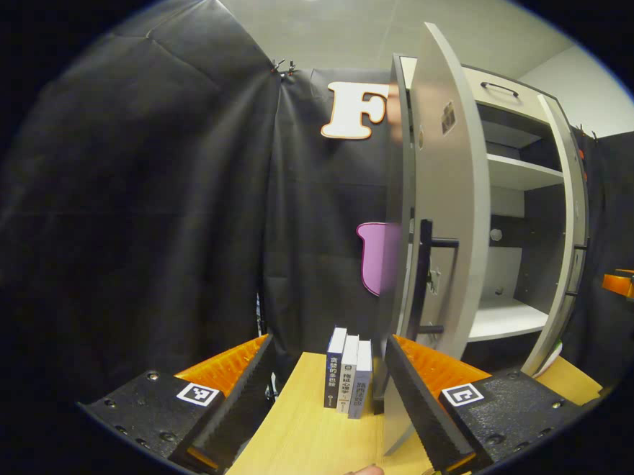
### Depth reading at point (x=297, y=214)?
That's 30.6 inches.

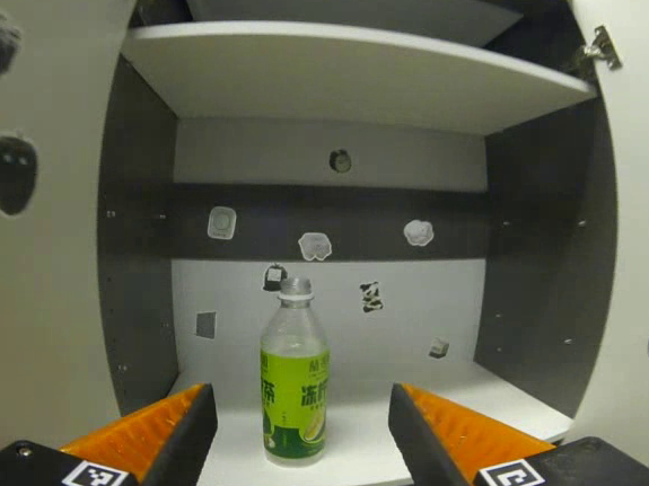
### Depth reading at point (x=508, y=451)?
That's 3.4 inches.

